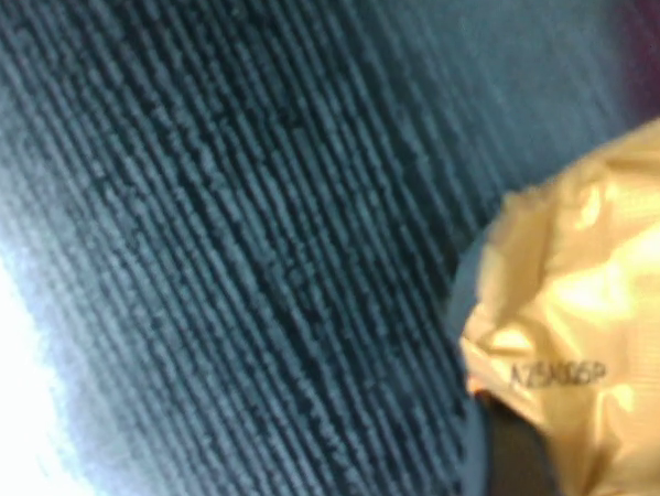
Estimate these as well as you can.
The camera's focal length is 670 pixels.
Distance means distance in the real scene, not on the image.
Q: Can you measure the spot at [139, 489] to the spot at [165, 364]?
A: 2.9 cm.
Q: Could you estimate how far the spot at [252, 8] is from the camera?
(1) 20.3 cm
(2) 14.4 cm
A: (2)
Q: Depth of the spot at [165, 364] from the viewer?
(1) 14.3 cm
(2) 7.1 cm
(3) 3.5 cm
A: (1)
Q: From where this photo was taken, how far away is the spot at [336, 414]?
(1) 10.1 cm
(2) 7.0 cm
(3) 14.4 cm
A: (3)
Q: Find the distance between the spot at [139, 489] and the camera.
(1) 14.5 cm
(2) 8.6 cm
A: (1)
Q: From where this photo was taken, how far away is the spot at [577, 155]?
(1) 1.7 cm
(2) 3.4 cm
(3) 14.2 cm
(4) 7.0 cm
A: (3)
